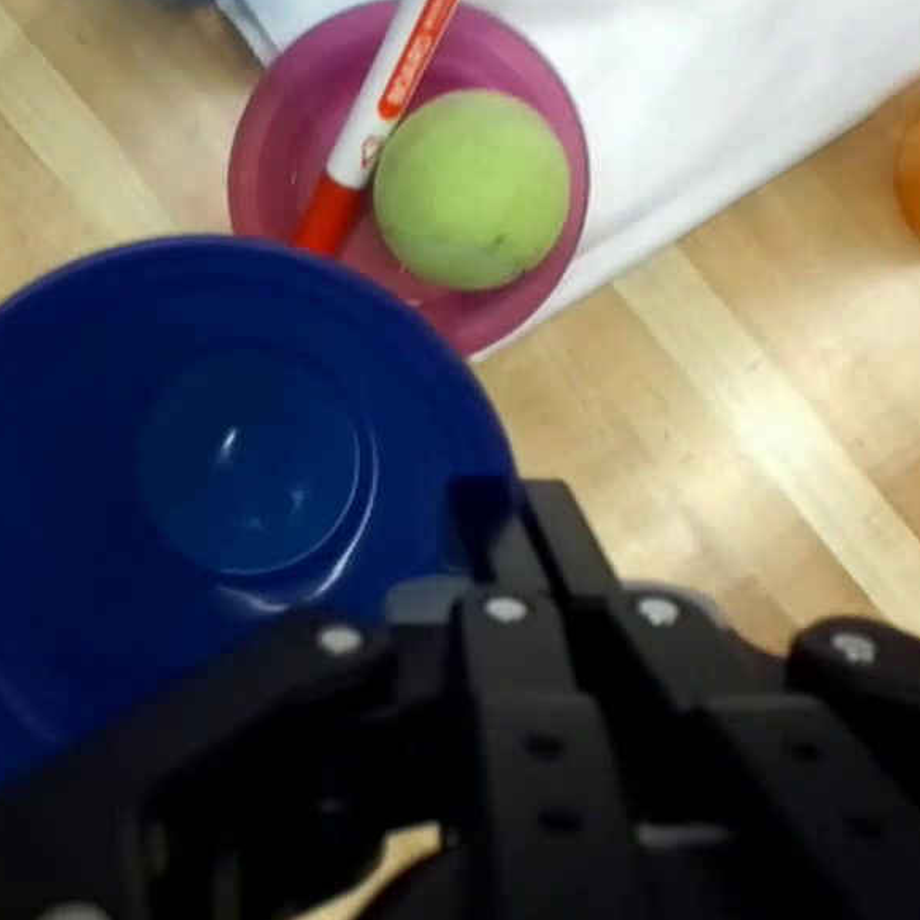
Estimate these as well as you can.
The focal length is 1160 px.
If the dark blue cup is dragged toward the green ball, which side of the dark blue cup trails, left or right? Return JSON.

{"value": "left"}

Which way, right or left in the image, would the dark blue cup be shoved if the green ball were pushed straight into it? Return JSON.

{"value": "left"}

